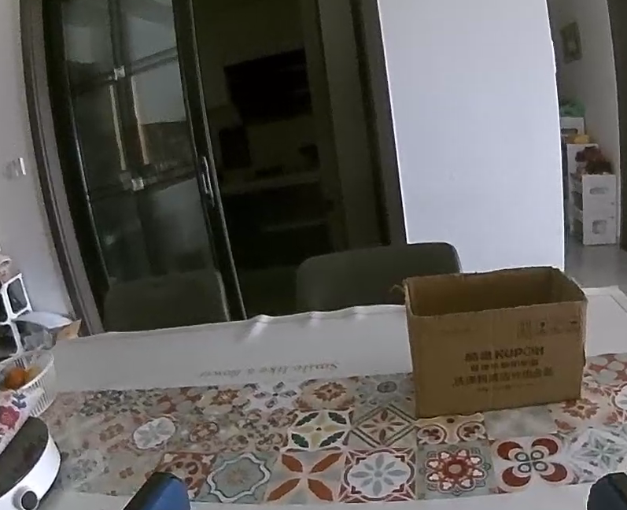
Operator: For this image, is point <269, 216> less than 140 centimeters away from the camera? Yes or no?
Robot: no
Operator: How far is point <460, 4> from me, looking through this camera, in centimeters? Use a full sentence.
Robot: The distance from the camera to point <460, 4> is 148.7 centimeters.
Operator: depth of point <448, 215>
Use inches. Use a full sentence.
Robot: The estimated depth of point <448, 215> from the camera is 67.0 inches.
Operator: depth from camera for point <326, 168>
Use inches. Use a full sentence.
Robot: The camera sees point <326, 168> at a depth of 78.7 inches.
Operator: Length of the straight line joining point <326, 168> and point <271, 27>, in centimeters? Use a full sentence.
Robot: Taking depth into account, point <326, 168> and point <271, 27> are 65.0 centimeters apart.
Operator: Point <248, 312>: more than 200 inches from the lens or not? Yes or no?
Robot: no
